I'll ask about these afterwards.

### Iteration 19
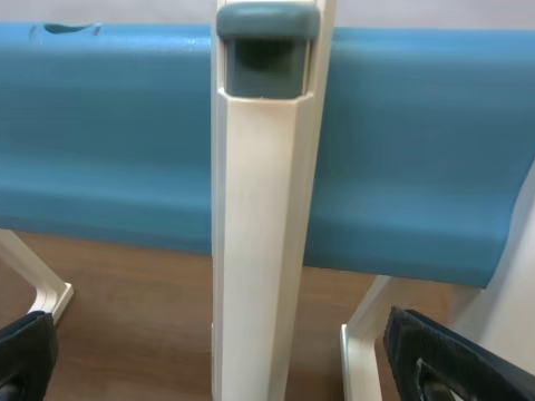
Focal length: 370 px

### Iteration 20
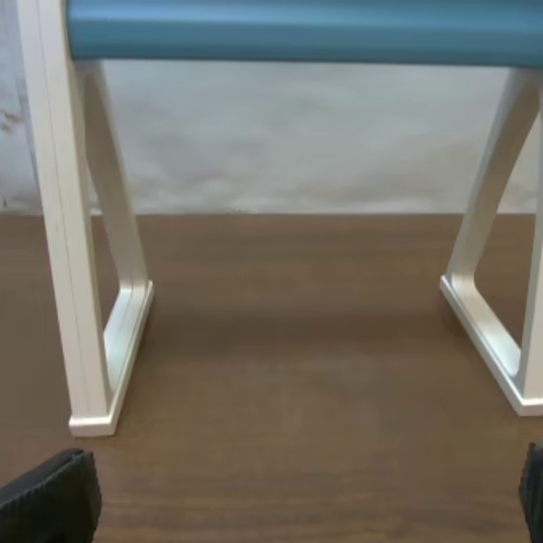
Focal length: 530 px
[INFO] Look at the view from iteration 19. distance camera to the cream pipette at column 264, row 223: 9 cm
